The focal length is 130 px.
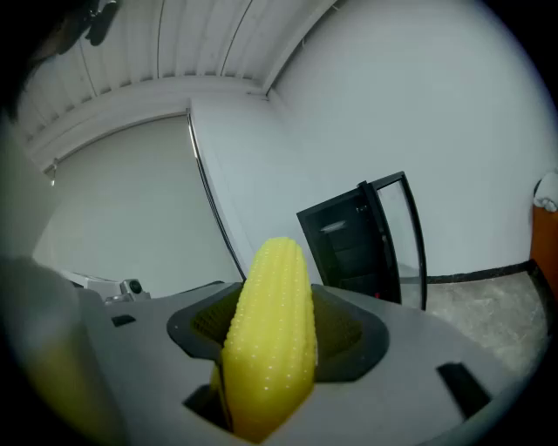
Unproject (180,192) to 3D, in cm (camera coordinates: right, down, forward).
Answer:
(-85.0, -24.4, 96.6)

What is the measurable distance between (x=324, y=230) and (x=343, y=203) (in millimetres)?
258

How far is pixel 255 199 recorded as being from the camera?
1065 millimetres

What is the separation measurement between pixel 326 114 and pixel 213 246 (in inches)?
63.23

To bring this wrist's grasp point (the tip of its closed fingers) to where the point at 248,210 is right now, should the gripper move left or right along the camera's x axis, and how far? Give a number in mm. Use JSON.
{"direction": "left", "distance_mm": 235}

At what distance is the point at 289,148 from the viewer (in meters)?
1.400

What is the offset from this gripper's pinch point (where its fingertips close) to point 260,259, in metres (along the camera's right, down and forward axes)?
(-0.010, -0.020, 0.006)

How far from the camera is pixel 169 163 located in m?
0.941

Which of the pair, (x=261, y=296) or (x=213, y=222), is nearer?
(x=261, y=296)

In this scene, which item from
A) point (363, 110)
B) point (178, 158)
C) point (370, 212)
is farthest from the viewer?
point (178, 158)

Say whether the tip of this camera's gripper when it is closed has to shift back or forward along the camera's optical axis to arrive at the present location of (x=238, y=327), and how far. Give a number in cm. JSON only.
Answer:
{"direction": "back", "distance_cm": 3.3}

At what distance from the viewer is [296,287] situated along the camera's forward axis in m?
0.097

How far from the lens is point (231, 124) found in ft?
3.587

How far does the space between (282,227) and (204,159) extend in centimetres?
87.0

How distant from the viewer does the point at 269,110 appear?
1414 mm

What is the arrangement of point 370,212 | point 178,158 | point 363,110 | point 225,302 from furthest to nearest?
point 178,158, point 363,110, point 370,212, point 225,302

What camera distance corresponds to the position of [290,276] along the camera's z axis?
0.334 feet

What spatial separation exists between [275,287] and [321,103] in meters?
1.590

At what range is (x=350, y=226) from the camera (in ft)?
2.745

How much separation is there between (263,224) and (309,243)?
1.512 feet

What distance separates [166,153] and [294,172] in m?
1.296

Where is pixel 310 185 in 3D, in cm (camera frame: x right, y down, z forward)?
(34.7, -39.6, 142.7)

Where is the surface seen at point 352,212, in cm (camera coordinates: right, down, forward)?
(42.4, -4.9, 71.0)

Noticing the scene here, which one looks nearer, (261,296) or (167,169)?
(261,296)

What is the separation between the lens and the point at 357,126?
88.6 centimetres

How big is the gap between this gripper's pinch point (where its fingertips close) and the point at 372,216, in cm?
61.0

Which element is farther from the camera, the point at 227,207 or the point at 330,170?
the point at 330,170
